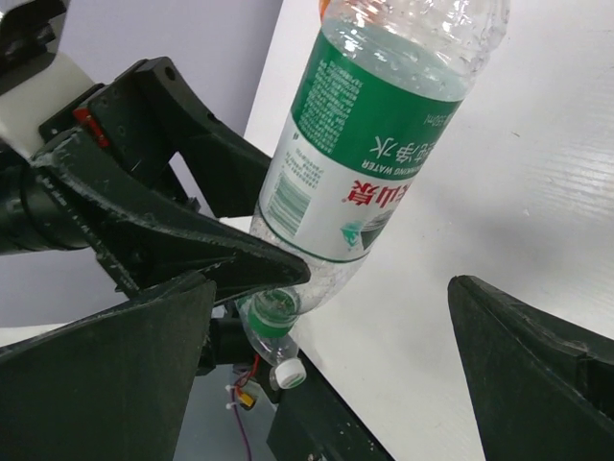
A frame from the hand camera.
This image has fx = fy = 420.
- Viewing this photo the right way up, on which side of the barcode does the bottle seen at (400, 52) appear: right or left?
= right
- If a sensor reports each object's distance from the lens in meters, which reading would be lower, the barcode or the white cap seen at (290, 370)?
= the barcode
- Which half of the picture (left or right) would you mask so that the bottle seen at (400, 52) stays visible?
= left
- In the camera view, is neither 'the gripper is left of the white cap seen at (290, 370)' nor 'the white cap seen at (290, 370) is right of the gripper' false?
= no
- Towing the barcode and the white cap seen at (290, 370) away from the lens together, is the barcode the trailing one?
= yes
